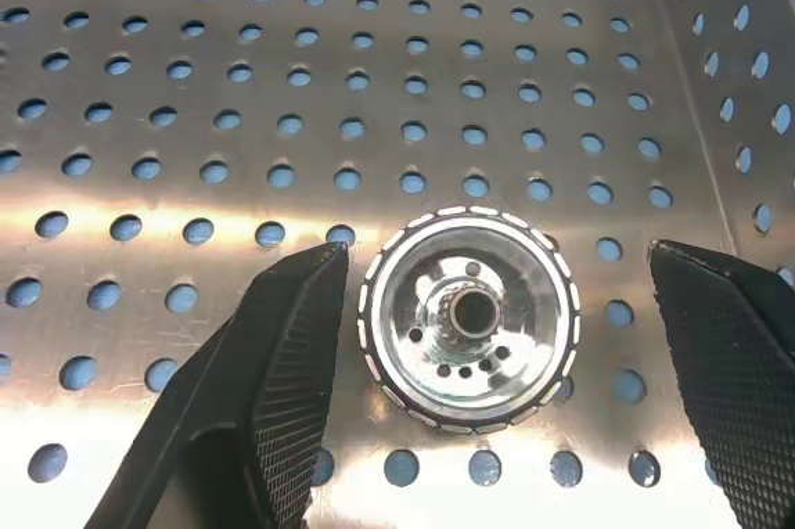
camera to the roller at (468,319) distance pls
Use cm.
10.6 cm

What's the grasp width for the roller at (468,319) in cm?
4.3 cm

